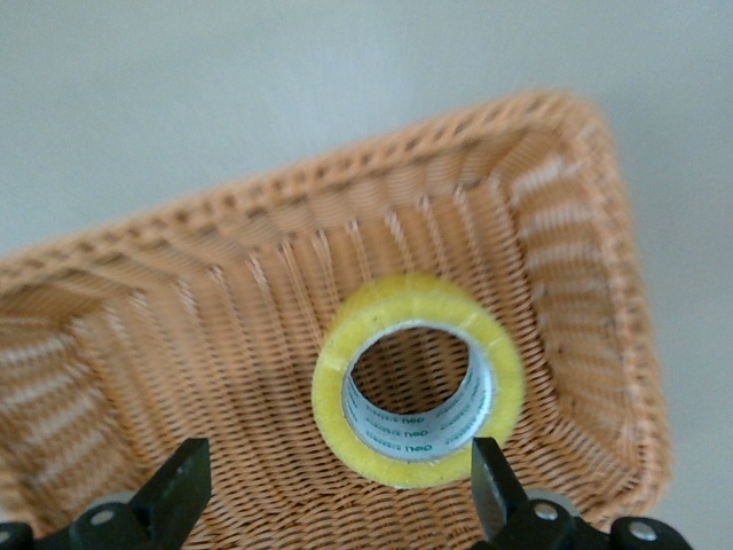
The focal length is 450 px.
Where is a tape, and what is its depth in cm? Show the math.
Location: (406, 452)
Edges: (339, 457), (485, 311)
Apparent size = sqrt((485 - 339)**2 + (457 - 311)**2) = 206 px
Actual size ~ 10.9 cm
Distance = focal length * actual size / apparent size = 450 * 10.9 / 206 = 23.8 cm
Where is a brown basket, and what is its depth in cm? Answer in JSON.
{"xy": [164, 327], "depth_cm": 26.8}
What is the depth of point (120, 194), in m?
0.257
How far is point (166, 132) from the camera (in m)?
0.252
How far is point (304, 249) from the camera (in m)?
0.263
